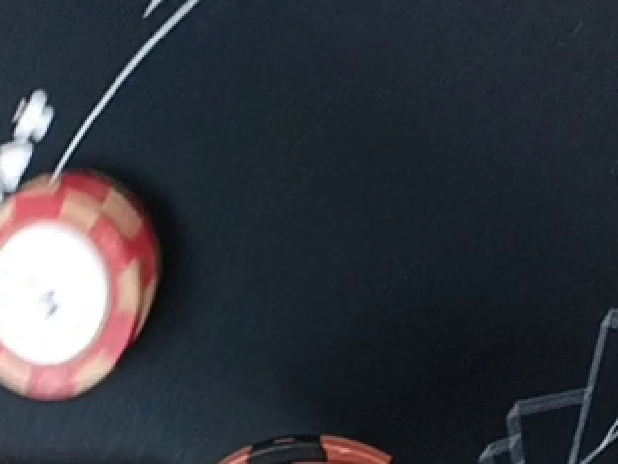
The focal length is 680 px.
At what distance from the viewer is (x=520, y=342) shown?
13.7cm

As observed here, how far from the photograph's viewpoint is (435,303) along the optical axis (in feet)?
0.452

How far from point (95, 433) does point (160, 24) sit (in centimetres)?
9.1

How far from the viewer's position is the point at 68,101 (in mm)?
142

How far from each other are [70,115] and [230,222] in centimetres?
4.3

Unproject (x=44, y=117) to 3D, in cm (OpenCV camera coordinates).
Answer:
(-5.9, -2.5, 14.2)

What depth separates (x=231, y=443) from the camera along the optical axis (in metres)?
0.138

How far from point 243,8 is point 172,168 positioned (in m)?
0.038

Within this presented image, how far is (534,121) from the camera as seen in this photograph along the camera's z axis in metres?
0.138

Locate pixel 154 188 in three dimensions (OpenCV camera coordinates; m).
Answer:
(-0.033, -0.009, 0.140)

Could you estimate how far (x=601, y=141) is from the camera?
0.138 meters

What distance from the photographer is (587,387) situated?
0.136 m

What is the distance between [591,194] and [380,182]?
0.046 meters

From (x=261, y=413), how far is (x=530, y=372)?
57 mm

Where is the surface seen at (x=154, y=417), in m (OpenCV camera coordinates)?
(-0.033, 0.040, 0.139)

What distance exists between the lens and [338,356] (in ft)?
0.452

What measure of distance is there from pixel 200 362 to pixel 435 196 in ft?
0.196

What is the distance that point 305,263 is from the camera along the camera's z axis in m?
0.139
